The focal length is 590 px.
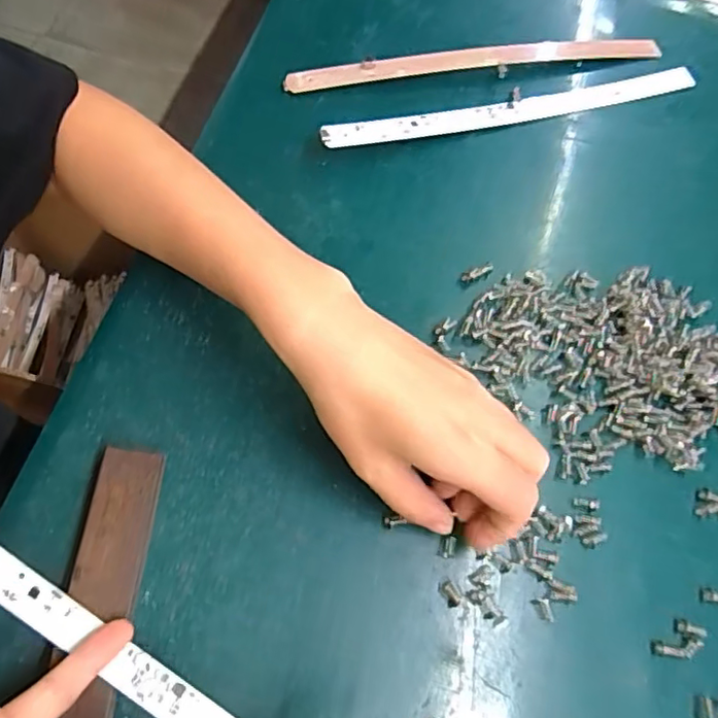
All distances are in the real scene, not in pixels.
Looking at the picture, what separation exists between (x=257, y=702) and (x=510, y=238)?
0.991 feet

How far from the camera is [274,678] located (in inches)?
10.42

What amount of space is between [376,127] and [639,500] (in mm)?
271

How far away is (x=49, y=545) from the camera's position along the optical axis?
262 millimetres

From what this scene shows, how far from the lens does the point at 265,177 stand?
397 mm

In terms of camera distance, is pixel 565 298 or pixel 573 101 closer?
pixel 565 298

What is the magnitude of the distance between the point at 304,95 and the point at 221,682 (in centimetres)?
37.5

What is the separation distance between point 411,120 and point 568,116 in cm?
12.0

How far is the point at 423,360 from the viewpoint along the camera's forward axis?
0.269m

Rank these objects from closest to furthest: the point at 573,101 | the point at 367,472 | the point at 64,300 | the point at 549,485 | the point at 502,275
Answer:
the point at 367,472, the point at 549,485, the point at 502,275, the point at 573,101, the point at 64,300

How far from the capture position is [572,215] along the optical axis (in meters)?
0.428

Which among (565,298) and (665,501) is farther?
(565,298)

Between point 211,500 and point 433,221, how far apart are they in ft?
0.735

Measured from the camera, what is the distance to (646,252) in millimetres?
419

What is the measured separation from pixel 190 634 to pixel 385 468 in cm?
11.9

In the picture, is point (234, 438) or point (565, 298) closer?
point (234, 438)

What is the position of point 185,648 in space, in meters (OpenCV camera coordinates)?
(-0.081, 0.134, 0.260)

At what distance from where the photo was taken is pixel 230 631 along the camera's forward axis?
0.268 meters

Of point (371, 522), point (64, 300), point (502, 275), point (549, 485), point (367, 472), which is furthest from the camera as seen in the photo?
point (64, 300)

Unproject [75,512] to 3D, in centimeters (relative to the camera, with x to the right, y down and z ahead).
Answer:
(-14.2, 7.7, 27.1)

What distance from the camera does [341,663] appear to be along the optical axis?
0.909ft

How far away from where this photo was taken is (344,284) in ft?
0.922

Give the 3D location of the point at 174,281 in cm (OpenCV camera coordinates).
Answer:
(-11.3, -4.6, 34.2)
